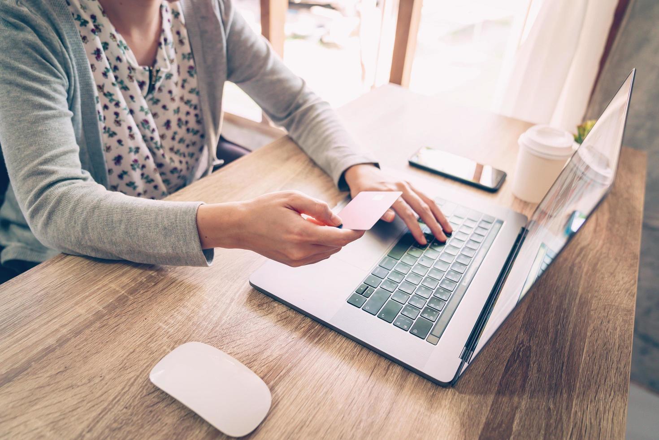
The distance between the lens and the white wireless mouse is 0.397 m.
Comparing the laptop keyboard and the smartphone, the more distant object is the smartphone.
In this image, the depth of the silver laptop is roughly 0.539 m.
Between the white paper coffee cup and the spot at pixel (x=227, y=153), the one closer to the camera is the white paper coffee cup.
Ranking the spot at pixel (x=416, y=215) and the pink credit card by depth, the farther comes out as the spot at pixel (x=416, y=215).
